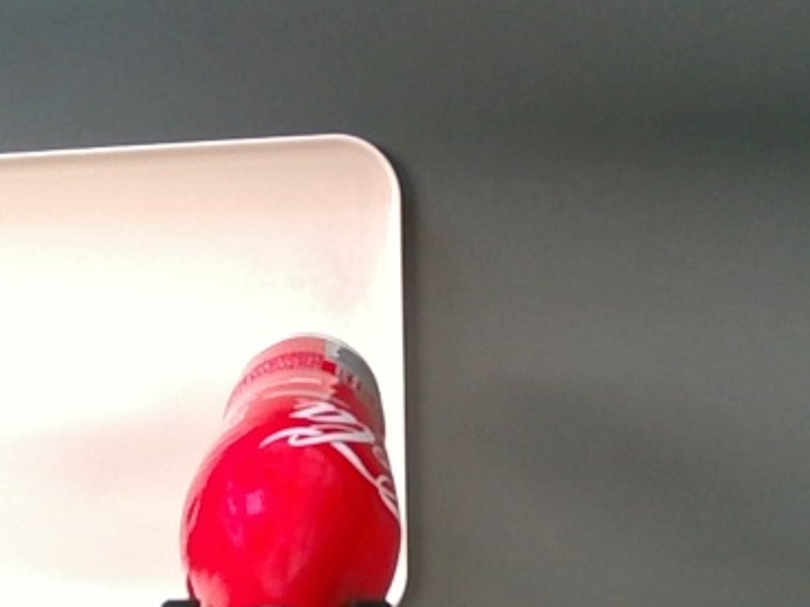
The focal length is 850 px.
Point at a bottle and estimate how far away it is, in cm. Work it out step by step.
Position in the image: (291, 531)
Edge pixels: (189, 585), (389, 589)
Apparent size = sqrt((389 - 189)^2 + (589 - 585)^2) = 200 px
Real size: about 3.7 cm
Depth = focal length * real size / apparent size = 850 * 3.7 / 200 = 15.7 cm
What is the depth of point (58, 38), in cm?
46.3
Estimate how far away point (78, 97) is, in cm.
46.4
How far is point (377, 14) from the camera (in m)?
0.43
